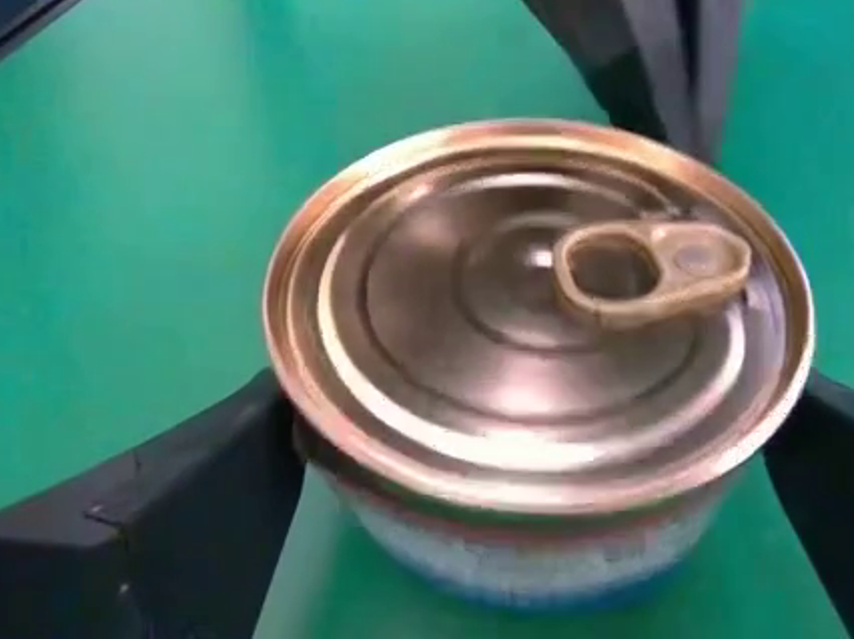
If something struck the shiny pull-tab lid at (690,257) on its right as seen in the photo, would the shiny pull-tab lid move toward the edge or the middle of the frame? The middle
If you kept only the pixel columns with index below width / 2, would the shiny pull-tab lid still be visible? No
